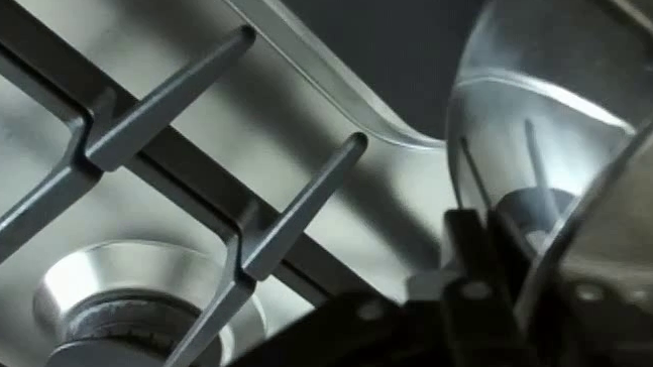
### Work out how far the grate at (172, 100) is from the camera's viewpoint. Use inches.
10.0 in

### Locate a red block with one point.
not found

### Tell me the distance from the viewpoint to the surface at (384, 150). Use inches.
15.5 in

